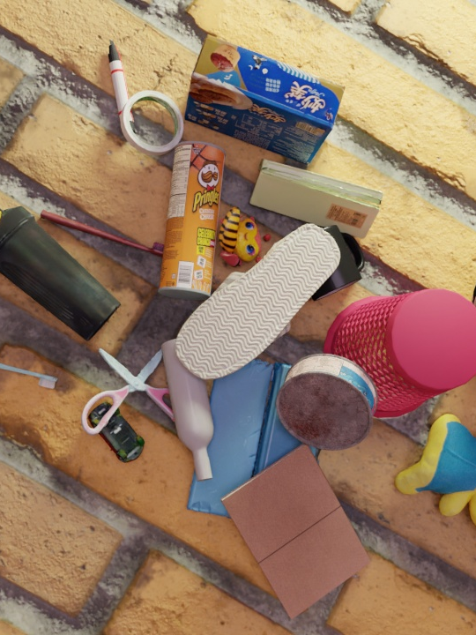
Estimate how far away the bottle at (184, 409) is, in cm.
112.1
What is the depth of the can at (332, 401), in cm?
108.0
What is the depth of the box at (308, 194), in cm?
119.8
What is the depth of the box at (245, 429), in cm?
114.1
